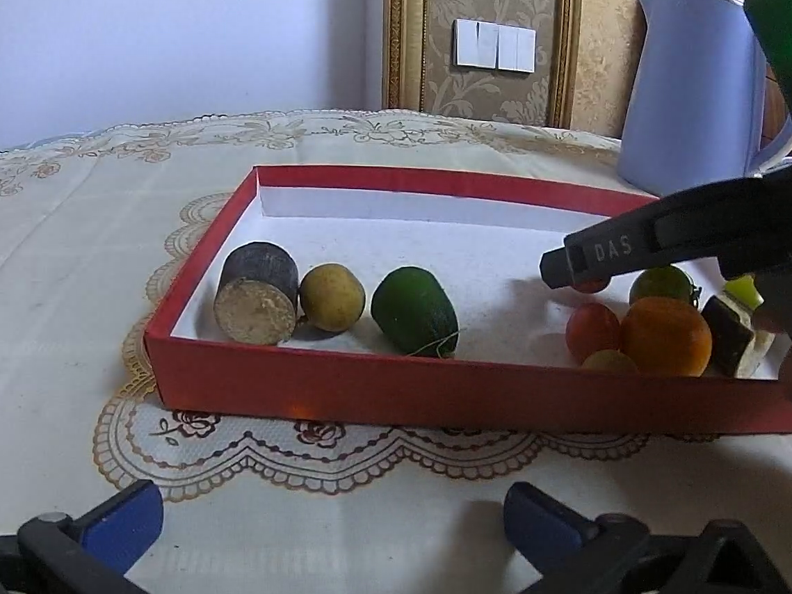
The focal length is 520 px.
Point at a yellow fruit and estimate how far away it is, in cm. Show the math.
Pixel: (333, 298)
Endpoints: (321, 264), (344, 331)
Span in the image = √((344 - 321)² + (331 - 264)²) = 71 px
True span ≈ 2.8 cm
Distance from the camera = focal length · true span / span in the image = 520 · 2.8 / 71 = 20.5 cm
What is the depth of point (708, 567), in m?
0.066
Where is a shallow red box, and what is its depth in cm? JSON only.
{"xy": [418, 399], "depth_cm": 16.9}
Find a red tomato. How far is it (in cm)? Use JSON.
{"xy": [592, 331], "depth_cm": 19.4}
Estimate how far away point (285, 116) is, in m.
0.577
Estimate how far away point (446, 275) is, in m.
0.261
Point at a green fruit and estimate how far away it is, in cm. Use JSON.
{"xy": [413, 312], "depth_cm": 19.5}
